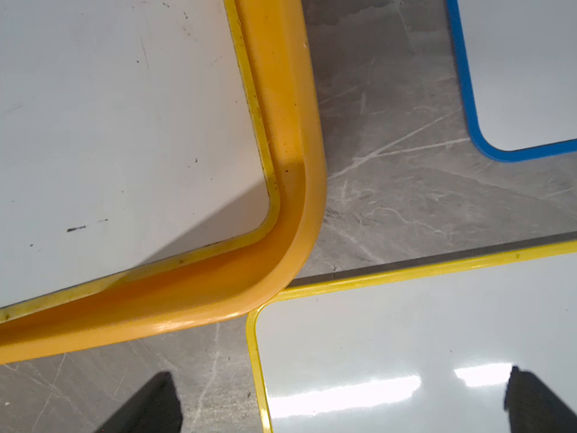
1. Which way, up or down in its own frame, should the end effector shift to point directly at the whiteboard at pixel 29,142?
up
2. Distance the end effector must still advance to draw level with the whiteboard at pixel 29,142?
76 millimeters
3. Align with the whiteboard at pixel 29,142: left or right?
left
